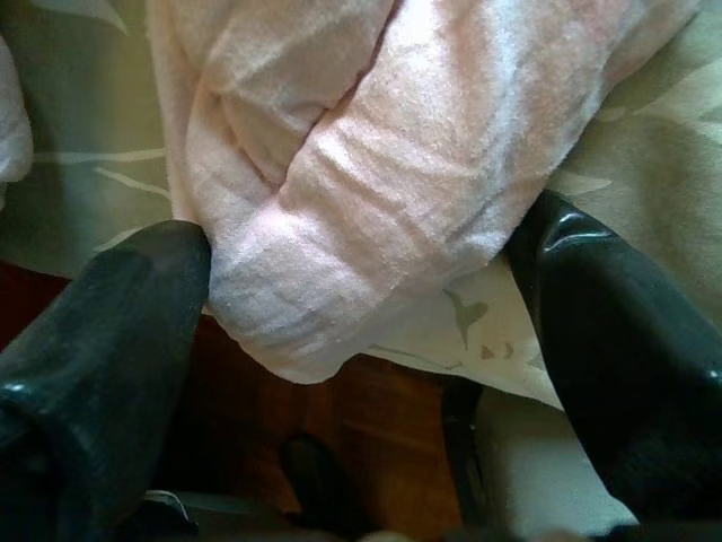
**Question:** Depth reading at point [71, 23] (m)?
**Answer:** 0.113 m

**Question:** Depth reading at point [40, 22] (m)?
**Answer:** 0.115 m

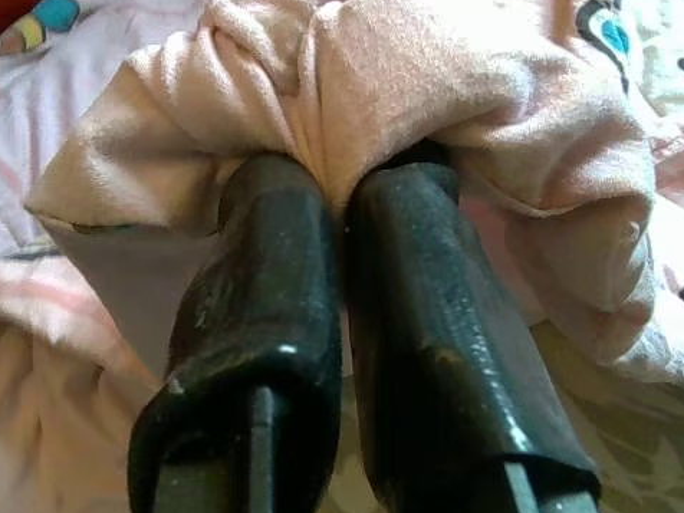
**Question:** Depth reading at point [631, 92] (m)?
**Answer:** 0.401 m

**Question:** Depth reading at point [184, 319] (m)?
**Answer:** 0.069 m

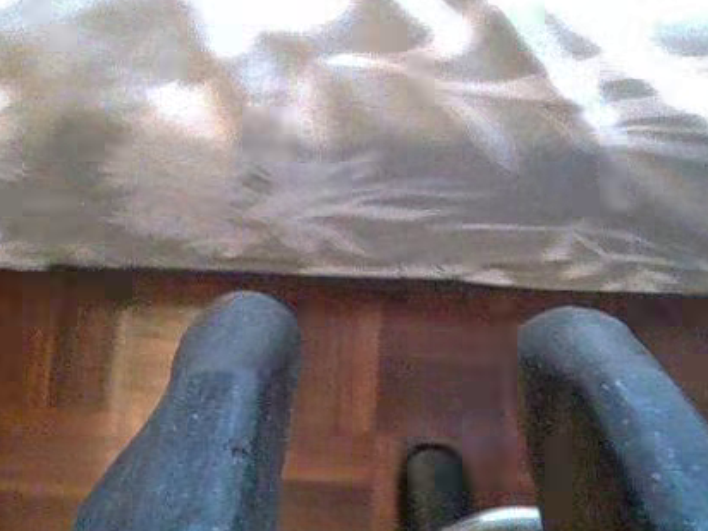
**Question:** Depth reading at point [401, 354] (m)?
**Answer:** 0.690 m

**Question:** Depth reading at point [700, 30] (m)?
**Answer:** 0.290 m

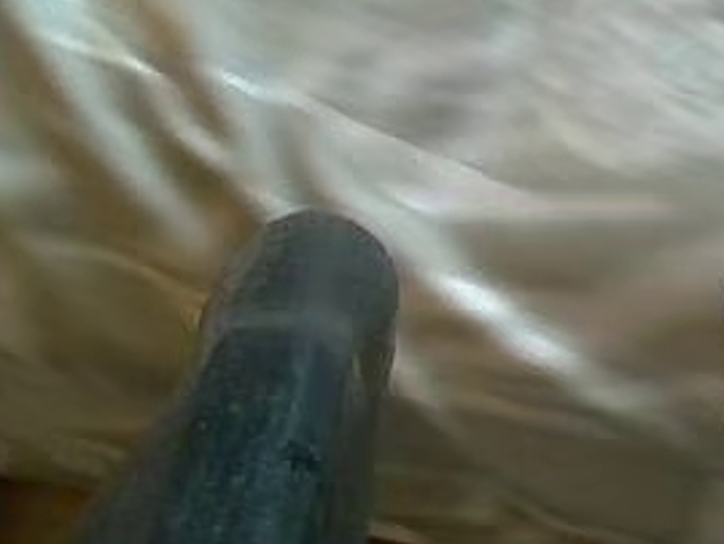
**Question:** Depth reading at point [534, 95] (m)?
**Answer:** 0.319 m

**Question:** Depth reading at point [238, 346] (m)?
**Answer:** 0.073 m

